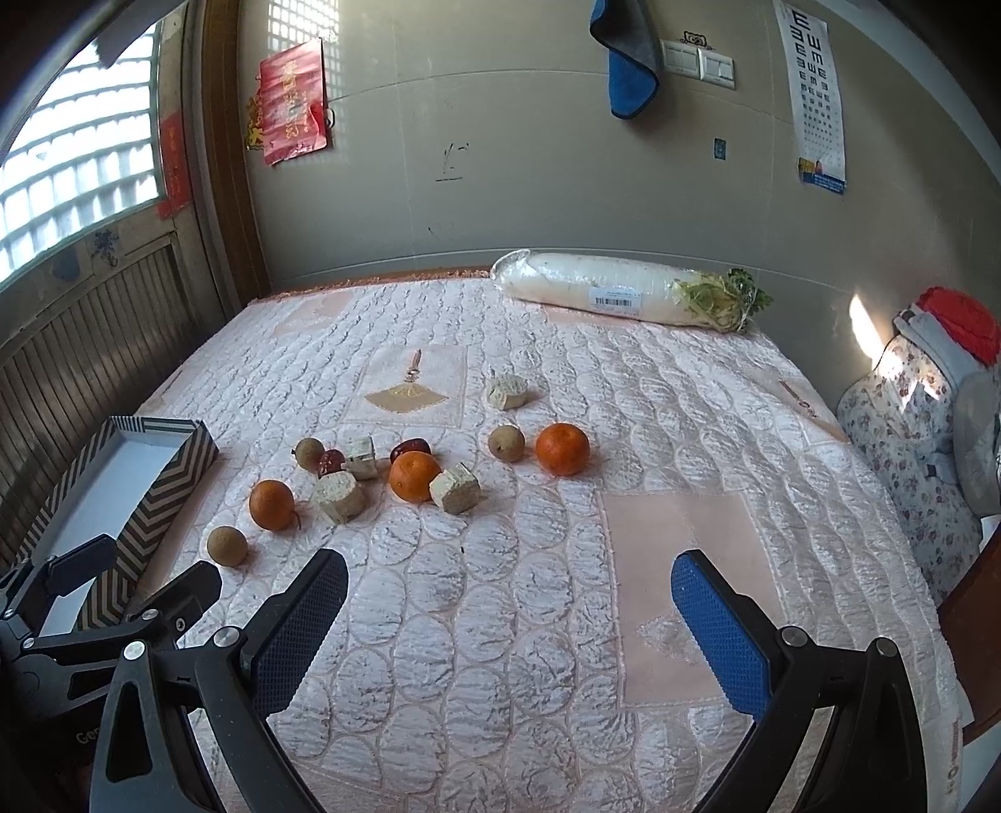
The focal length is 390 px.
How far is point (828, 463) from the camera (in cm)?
23.0
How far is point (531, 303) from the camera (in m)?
0.464
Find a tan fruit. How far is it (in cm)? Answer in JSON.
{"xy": [227, 546], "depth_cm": 18.7}
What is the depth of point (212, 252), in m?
0.571
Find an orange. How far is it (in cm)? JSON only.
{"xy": [561, 447], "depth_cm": 23.6}
